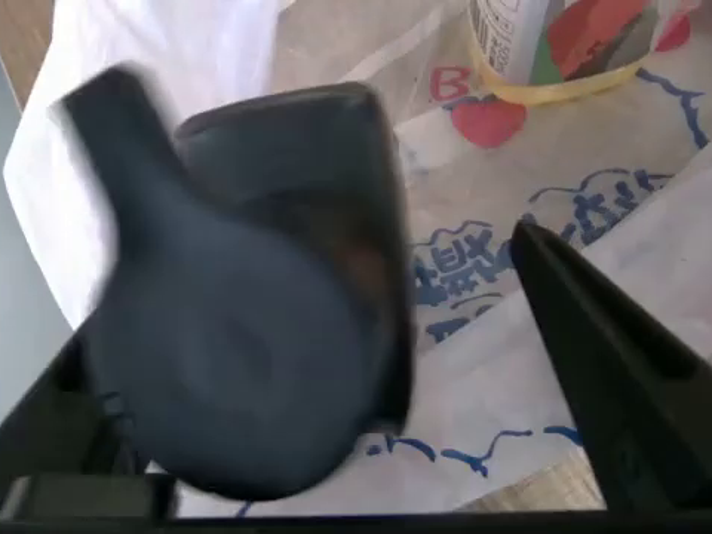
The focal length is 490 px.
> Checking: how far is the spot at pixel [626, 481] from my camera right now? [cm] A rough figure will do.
8
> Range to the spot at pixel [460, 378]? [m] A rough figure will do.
0.11
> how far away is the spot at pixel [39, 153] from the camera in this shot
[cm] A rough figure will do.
14
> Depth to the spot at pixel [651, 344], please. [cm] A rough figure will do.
8
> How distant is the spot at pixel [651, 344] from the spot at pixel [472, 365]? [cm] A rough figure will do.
4
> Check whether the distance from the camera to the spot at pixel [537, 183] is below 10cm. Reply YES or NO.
NO
